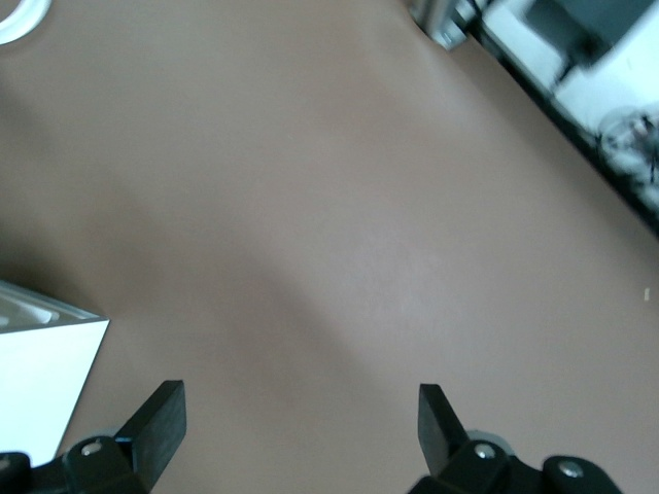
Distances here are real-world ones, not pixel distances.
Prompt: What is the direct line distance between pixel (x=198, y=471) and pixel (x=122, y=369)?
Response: 15.8 cm

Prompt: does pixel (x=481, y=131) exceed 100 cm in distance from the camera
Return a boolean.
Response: false

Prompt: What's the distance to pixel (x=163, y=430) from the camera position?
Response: 13.0 cm

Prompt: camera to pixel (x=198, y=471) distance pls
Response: 48.4 cm

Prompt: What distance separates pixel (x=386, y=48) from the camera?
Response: 52.0 cm

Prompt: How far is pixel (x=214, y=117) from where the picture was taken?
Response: 52.3 cm

